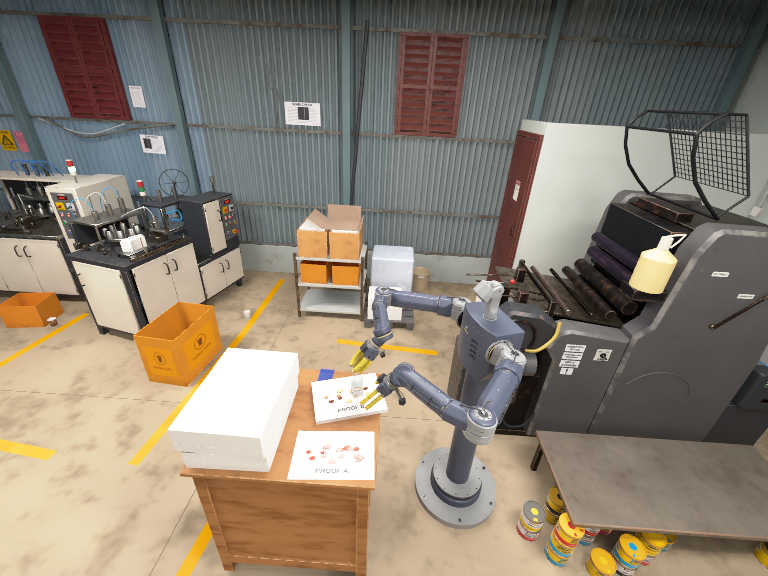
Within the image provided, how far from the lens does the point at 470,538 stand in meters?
2.078

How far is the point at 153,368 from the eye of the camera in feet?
9.822

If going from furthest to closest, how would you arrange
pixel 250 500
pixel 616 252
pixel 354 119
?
pixel 354 119, pixel 616 252, pixel 250 500

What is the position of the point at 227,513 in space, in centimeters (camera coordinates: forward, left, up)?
(164.5, 74.1, -106.8)

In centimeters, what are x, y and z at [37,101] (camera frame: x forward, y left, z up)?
(419.7, 418.7, 225.4)

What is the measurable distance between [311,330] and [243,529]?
2277 mm

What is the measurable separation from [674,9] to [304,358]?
514.8cm

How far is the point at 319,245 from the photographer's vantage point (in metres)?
3.654

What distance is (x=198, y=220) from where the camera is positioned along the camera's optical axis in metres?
3.893

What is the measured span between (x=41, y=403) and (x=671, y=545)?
4.609 metres

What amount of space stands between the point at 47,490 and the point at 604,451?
3.572 m

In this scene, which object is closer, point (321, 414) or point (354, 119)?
point (321, 414)

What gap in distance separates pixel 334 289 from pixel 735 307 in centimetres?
383.3

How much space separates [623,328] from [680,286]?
422 millimetres

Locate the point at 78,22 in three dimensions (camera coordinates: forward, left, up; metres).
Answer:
(3.740, 3.290, 2.859)

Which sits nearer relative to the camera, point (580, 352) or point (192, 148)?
point (580, 352)

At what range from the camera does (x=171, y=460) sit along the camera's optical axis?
243.2 cm

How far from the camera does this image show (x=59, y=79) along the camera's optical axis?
4.012m

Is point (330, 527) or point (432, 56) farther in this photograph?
point (432, 56)

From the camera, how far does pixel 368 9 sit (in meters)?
3.650

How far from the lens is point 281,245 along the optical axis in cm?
489.3

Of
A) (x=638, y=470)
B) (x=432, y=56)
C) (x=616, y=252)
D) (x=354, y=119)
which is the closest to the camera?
(x=638, y=470)

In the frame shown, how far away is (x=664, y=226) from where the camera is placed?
83.91 inches
